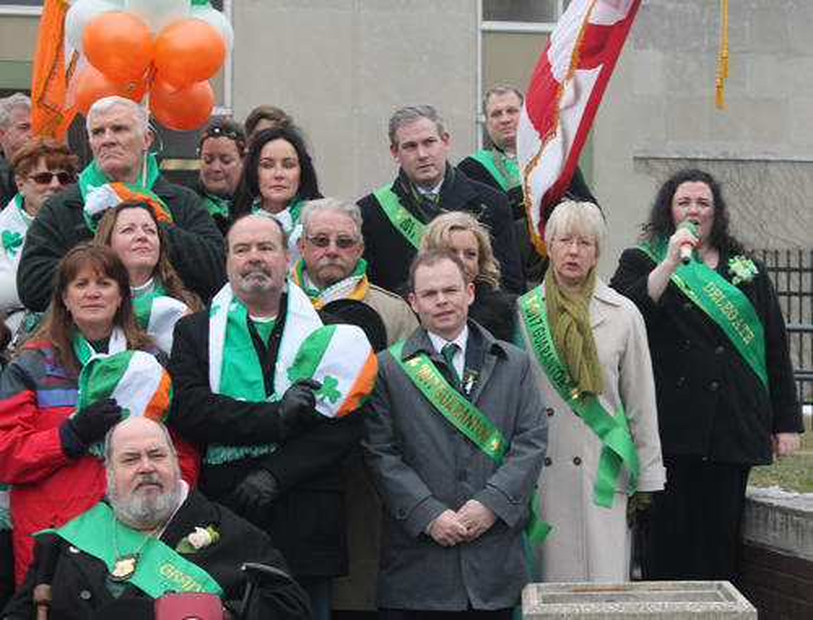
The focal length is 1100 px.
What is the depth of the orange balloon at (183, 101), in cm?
597.3
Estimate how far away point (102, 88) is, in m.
5.652
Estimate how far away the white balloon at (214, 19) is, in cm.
600.8
